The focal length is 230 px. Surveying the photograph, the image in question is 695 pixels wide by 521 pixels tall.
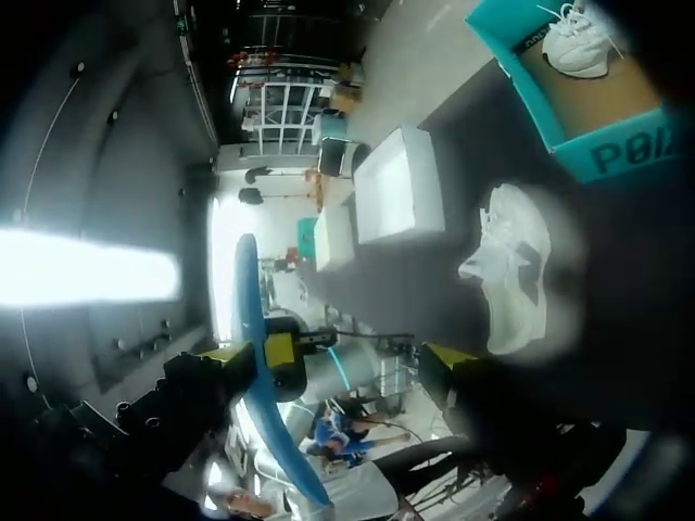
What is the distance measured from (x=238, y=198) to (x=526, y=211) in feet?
15.504

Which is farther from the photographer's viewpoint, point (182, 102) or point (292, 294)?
point (292, 294)

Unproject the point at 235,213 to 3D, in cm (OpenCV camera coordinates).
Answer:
(-220.0, -101.2, 435.8)

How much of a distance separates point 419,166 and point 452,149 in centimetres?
10.0

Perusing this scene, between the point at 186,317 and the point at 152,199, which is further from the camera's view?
the point at 186,317

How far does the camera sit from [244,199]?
4.179m

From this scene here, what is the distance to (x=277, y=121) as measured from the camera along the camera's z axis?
3.523 m

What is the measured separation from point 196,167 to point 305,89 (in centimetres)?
295.1

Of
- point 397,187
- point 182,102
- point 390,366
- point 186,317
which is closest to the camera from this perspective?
point 397,187

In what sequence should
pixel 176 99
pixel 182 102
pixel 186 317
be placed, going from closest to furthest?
pixel 176 99, pixel 182 102, pixel 186 317

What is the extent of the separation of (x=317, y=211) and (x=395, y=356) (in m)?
3.502

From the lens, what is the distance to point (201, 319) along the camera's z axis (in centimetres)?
421.3

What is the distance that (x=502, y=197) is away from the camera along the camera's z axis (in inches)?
12.24

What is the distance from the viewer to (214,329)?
423.5 cm

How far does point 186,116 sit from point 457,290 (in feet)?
15.078

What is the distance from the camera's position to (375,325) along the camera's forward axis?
1.004 m

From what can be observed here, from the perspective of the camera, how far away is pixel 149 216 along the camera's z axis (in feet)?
8.504

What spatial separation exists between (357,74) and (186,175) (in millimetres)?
3817

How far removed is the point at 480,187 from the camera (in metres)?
0.411

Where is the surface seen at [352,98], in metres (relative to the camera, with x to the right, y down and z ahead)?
(0.162, -2.249, 2.569)

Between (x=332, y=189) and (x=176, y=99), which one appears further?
(x=332, y=189)

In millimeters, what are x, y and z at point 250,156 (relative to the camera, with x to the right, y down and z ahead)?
(-1985, -2309, 4394)

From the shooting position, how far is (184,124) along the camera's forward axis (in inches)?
110.23
